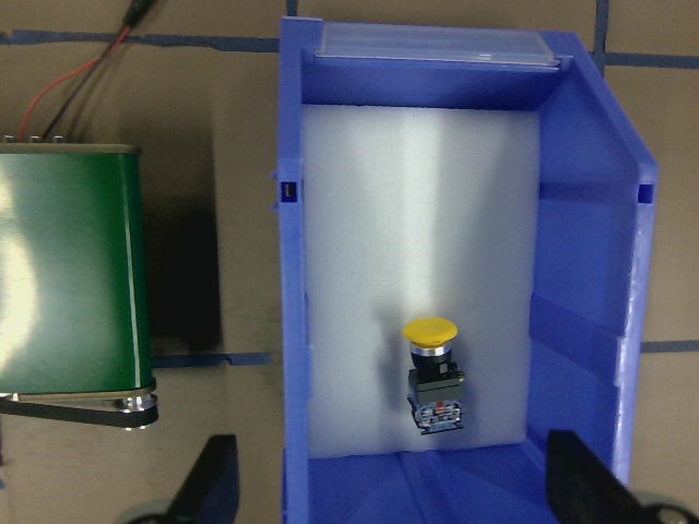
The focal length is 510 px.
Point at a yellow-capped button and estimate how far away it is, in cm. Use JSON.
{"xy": [433, 332], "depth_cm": 35.9}
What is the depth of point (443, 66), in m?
0.32
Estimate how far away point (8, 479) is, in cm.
40.2
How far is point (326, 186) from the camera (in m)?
0.36
